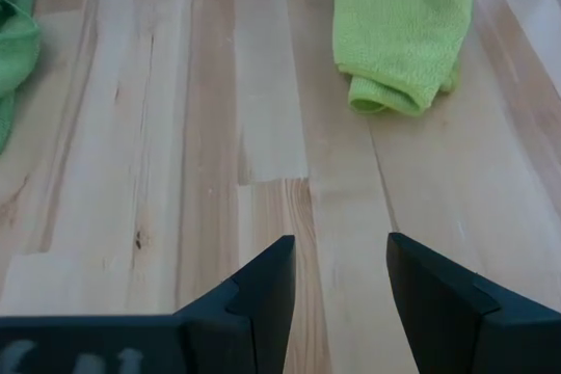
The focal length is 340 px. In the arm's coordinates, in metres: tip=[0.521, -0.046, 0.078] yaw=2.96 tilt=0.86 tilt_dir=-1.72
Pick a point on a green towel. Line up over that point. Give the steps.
Green towel: at (399, 36)
Going straight down, the gripper lands at: (335, 298)
Error right in the picture ≈ 0.048 m
Error up in the picture ≈ 0.157 m
Picture right, in the arm's axes = (cos(yaw), sin(yaw)) = (cos(2.96), sin(2.96)) = (-0.984, 0.181)
Picture up, in the arm's axes = (-sin(yaw), cos(yaw)) = (-0.181, -0.984)
Move = error right · picture right + error up · picture up = 0.048 · (-0.984, 0.181) + 0.157 · (-0.181, -0.984) = (-0.076, -0.146) m
New position = tip + move = (0.521, -0.046) + (-0.076, -0.146) = (0.445, -0.192) m
Distance to move = √((-0.076)² + (-0.146)²) = 0.165 m
Lined up before the move (within 0.02 m)? 0.165 ≥ 0.02, so no
